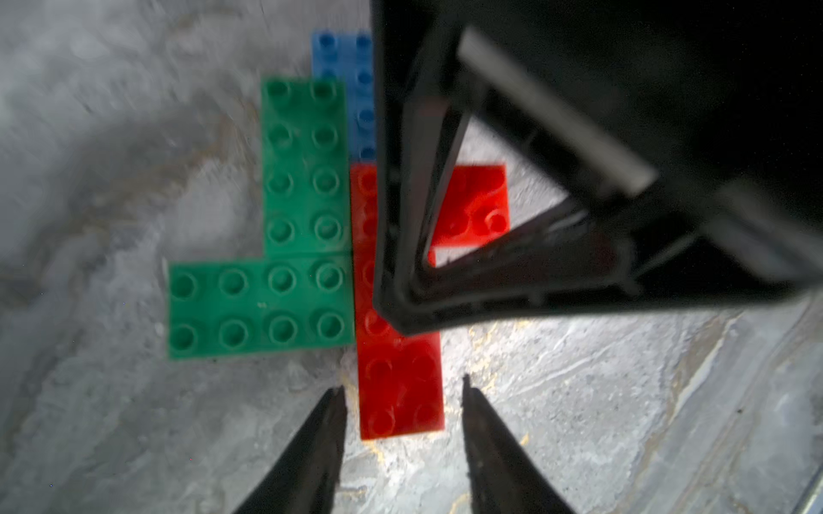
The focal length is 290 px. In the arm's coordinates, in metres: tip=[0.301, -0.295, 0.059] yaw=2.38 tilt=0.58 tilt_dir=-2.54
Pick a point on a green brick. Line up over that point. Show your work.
Green brick: pixel (307, 225)
Going straight down, the gripper lands at: (401, 394)
Gap right in the picture ≈ -0.035 m
Gap up in the picture ≈ 0.058 m
Picture right, in the arm's axes = (cos(yaw), sin(yaw)) = (cos(2.38), sin(2.38)) = (-0.724, 0.690)
Picture up, in the arm's axes = (-sin(yaw), cos(yaw)) = (-0.690, -0.724)
Move = gap right × picture right + gap up × picture up = -0.035 × (-0.724, 0.690) + 0.058 × (-0.690, -0.724) = (-0.015, -0.066) m
Target = tip + move = (0.301, -0.295) + (-0.015, -0.066) = (0.286, -0.361) m
Distance to move = √((-0.015)² + (-0.066)²) = 0.068 m
Lined up to begin with (within 0.02 m)? 0.068 ≥ 0.02, so no
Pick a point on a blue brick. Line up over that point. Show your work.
Blue brick: pixel (341, 52)
Going straight down, the gripper lands at: (401, 394)
Gap right in the picture ≈ -0.024 m
Gap up in the picture ≈ 0.134 m
Picture right, in the arm's axes = (cos(yaw), sin(yaw)) = (cos(2.38), sin(2.38)) = (-0.724, 0.690)
Picture up, in the arm's axes = (-sin(yaw), cos(yaw)) = (-0.690, -0.724)
Move = gap right × picture right + gap up × picture up = -0.024 × (-0.724, 0.690) + 0.134 × (-0.690, -0.724) = (-0.075, -0.114) m
Target = tip + move = (0.301, -0.295) + (-0.075, -0.114) = (0.226, -0.409) m
Distance to move = √((-0.075)² + (-0.114)²) = 0.136 m
Lined up to begin with (within 0.02 m)? 0.136 ≥ 0.02, so no
